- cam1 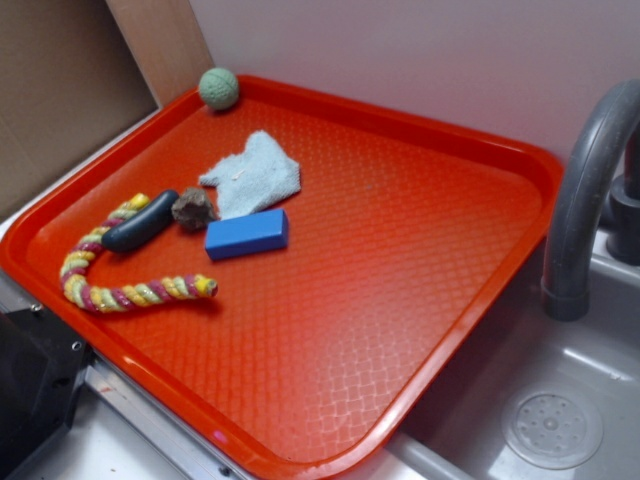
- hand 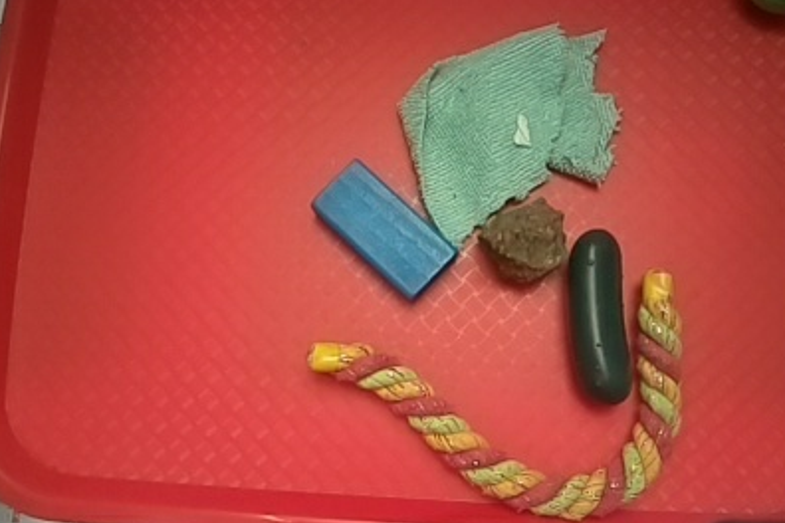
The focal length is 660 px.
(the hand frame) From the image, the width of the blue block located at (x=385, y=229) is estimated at 30 millimeters.
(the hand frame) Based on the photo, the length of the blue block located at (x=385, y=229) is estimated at 63 millimeters.
